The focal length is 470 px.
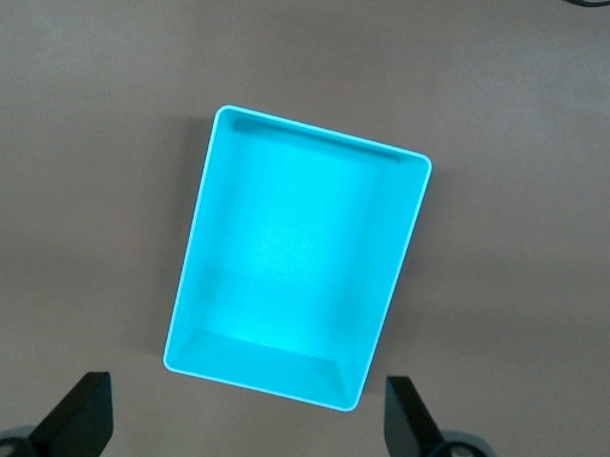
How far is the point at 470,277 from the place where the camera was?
649 mm

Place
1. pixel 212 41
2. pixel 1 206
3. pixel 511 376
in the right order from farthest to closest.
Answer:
pixel 511 376 → pixel 1 206 → pixel 212 41

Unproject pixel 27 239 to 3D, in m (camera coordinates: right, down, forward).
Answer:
(-0.377, 0.016, 0.615)

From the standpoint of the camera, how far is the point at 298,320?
65.4cm

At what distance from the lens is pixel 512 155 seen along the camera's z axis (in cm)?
61.2

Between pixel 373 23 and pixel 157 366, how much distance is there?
0.55 m

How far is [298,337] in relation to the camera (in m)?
0.66

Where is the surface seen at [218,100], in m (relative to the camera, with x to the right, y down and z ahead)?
(-0.110, -0.161, 0.583)

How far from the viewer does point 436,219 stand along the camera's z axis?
628 millimetres

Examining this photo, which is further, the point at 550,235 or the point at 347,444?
the point at 347,444

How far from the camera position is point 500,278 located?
0.65 m

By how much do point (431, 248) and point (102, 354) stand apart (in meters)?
0.48

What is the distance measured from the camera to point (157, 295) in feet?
2.10

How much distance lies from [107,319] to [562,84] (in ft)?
2.22

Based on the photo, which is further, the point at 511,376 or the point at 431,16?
the point at 511,376

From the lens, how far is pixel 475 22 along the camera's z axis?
572 mm

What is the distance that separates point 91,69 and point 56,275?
28.1 centimetres

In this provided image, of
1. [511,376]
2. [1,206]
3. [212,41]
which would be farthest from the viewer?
[511,376]

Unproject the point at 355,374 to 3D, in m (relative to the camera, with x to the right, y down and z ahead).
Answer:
(0.062, 0.182, 0.594)

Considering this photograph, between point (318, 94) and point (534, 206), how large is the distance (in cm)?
32.0

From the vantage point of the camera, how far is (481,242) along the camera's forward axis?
0.64 metres

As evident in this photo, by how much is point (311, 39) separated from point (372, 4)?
8.4 cm
